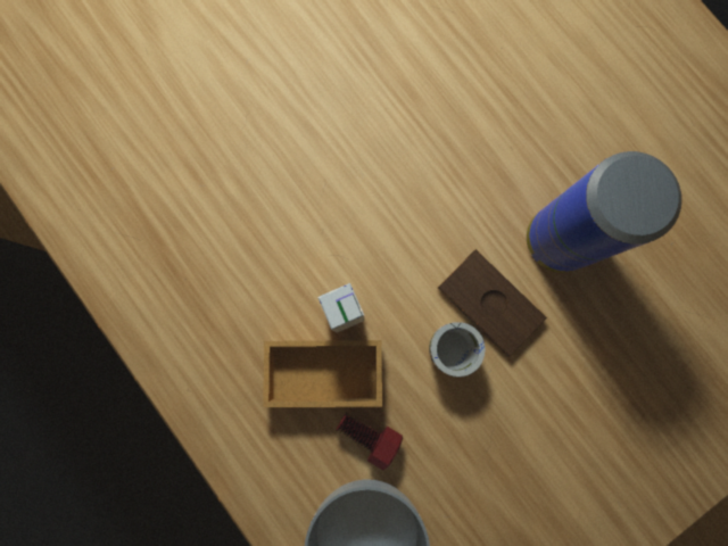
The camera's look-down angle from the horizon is 83°.
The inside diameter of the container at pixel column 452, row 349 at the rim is 0.03 m.
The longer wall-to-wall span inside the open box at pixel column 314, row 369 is 0.08 m.
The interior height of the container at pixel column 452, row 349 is 0.03 m.
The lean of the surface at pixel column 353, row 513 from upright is 90°.
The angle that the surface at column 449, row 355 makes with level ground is 0°.
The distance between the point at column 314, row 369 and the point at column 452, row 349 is 0.10 m.
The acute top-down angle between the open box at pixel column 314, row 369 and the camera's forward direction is 88°.
